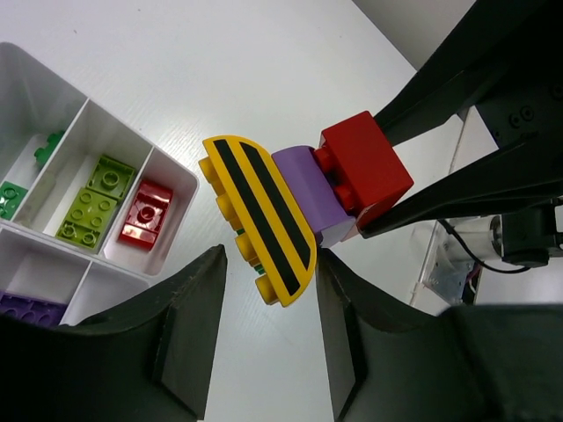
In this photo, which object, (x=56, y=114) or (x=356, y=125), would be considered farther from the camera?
(x=56, y=114)

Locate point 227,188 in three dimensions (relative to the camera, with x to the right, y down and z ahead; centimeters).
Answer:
(-1.9, -0.7, 11.4)

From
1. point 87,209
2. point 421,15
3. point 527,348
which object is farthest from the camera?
point 421,15

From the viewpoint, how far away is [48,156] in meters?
0.280

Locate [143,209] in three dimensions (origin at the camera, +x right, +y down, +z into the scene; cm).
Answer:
(-13.2, -0.1, 32.3)

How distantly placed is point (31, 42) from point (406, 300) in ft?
1.743

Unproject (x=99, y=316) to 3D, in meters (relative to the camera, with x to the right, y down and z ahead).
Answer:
(-0.042, 0.024, 0.077)

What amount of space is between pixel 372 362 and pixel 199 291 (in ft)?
0.205

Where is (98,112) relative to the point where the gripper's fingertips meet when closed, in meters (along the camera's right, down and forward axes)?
(-0.125, -0.089, 0.092)

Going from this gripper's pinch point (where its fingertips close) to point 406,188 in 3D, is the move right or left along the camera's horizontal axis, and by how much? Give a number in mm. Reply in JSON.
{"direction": "right", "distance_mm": 48}

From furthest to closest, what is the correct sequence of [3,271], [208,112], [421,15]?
[421,15]
[208,112]
[3,271]

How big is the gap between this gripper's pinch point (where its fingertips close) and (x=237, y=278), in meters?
0.236

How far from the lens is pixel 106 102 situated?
34.1 centimetres

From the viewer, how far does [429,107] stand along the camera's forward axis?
0.143 m

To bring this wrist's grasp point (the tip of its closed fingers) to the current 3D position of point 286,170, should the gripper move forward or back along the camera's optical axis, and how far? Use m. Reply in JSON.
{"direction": "back", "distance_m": 0.033}

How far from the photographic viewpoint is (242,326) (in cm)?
36.8

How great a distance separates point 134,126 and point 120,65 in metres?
0.067

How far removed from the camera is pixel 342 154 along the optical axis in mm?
116

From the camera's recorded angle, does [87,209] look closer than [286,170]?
No

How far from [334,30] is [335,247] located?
330mm

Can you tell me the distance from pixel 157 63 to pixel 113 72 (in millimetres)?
48

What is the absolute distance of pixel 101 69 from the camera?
1.131 ft

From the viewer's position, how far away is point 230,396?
0.349 metres

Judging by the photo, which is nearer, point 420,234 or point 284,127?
point 284,127

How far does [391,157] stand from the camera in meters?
0.116

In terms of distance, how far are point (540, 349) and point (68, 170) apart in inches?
13.70

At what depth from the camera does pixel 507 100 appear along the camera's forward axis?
15.0 cm
